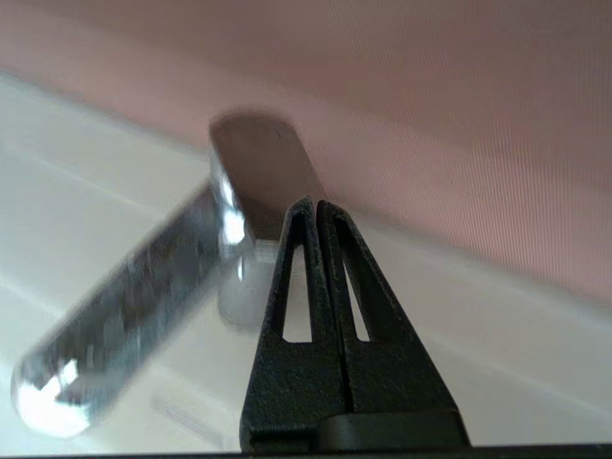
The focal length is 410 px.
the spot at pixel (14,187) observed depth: 35 centimeters
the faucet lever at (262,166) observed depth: 16 centimeters
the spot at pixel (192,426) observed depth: 26 centimeters
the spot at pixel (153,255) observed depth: 17 centimeters
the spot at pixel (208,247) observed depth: 18 centimeters
